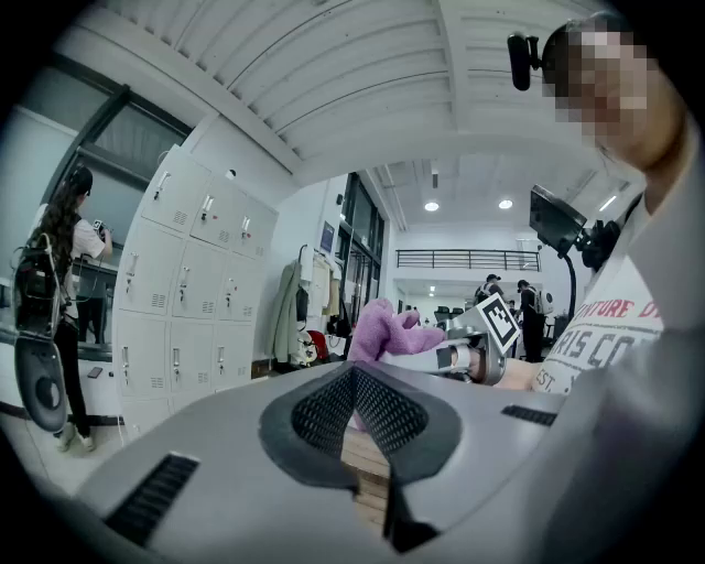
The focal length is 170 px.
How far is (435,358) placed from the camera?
0.143 metres

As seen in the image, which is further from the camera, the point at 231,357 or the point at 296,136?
the point at 296,136

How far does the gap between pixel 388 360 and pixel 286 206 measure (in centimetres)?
234.6

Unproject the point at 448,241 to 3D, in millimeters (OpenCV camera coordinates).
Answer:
(3943, -1651, 6255)

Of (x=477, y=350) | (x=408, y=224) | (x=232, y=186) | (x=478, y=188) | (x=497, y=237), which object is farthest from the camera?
(x=408, y=224)

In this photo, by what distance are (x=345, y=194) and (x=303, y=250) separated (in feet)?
9.405

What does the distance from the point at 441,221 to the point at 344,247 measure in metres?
5.096

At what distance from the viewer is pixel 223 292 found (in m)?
0.965

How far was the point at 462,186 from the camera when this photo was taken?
14.795 feet

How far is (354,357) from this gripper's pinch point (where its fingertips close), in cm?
2.8

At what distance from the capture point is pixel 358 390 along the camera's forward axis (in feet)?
0.315

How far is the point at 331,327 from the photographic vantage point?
9.437ft

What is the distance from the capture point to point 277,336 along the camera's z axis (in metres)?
1.679

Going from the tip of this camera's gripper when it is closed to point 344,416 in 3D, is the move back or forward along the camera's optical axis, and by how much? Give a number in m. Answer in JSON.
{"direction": "back", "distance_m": 0.023}

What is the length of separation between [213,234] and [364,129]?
1.638 m

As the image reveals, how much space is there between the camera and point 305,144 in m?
1.636

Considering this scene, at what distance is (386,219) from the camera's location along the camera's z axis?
6878 millimetres

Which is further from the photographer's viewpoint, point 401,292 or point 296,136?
point 401,292

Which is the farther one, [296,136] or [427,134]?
[296,136]

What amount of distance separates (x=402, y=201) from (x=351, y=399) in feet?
23.289

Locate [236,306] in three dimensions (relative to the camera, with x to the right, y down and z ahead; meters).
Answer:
(-0.859, 0.186, 1.060)

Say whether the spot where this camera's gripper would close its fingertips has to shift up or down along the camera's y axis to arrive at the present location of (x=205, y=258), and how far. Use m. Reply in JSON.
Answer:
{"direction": "up", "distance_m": 0.200}

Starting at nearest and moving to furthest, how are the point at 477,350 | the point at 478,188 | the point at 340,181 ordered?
1. the point at 477,350
2. the point at 340,181
3. the point at 478,188

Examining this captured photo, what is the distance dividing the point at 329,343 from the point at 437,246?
6013 millimetres

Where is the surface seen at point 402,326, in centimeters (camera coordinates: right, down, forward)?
(4.4, 4.0, 14.2)

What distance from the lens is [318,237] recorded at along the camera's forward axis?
8.800ft

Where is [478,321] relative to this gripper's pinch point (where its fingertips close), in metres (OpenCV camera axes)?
(0.131, -0.009, 0.048)
